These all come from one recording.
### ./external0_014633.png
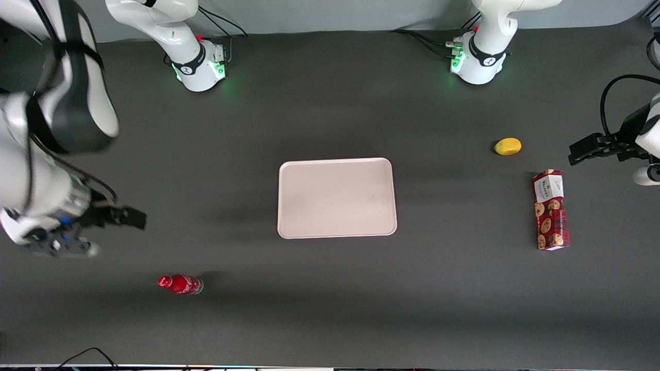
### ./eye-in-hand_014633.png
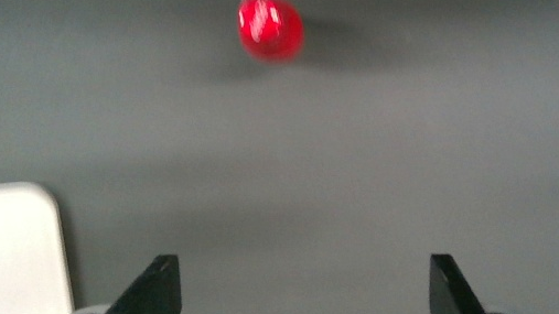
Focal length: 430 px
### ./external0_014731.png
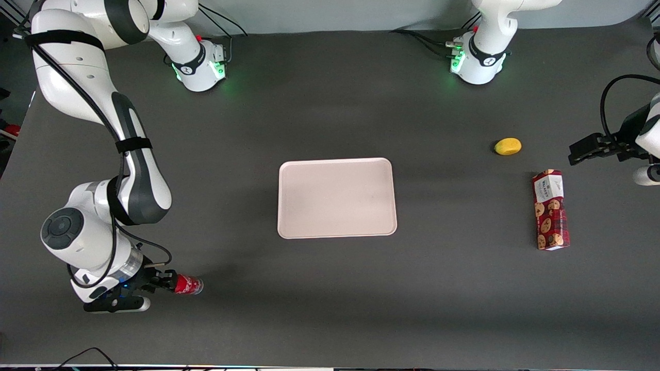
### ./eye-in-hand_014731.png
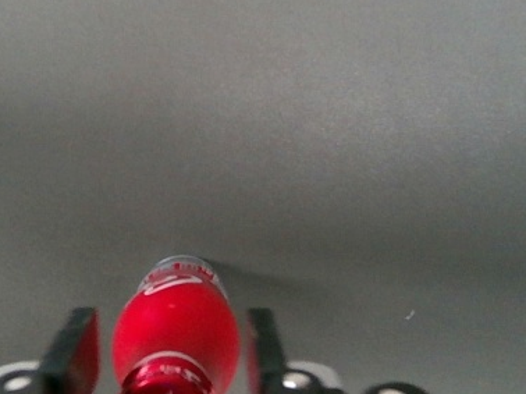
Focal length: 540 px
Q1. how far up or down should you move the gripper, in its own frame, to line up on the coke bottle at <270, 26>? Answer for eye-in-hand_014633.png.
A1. up by 3.7 inches

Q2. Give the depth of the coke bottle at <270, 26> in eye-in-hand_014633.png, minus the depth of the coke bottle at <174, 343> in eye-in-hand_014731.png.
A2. 3.9 inches

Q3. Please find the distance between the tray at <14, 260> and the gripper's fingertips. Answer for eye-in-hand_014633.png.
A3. 17.4 inches

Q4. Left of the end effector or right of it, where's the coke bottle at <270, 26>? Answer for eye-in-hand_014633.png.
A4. left

